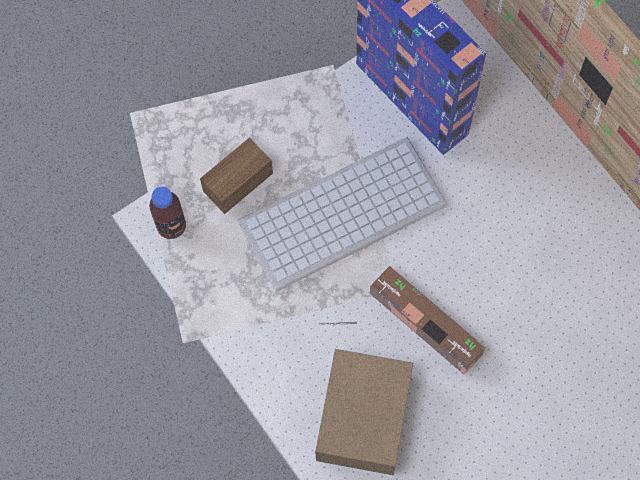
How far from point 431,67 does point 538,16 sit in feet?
0.663

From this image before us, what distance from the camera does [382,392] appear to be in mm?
2056

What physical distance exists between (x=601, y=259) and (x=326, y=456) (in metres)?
0.531

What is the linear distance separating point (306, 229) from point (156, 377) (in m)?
0.789

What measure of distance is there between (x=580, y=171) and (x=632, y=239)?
0.445 ft

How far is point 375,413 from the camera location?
6.714 feet

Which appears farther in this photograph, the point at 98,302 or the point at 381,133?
the point at 98,302

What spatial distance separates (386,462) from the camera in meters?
2.023

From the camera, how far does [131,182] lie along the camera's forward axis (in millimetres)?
3010

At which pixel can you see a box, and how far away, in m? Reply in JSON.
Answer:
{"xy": [427, 320], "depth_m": 2.126}

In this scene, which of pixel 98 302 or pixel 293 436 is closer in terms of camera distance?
pixel 293 436

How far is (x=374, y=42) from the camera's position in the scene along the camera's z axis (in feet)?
7.132

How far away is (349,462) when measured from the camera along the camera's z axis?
2.058m

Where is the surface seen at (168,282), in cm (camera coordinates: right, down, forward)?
(-23.3, 6.5, 219.4)

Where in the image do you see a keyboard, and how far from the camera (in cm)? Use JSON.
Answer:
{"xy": [341, 213], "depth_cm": 220.9}

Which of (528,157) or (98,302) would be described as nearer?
(528,157)

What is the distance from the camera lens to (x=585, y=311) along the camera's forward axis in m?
2.169

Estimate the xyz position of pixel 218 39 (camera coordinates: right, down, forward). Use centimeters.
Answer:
(-22.2, -43.9, 312.0)

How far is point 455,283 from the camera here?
7.175 ft
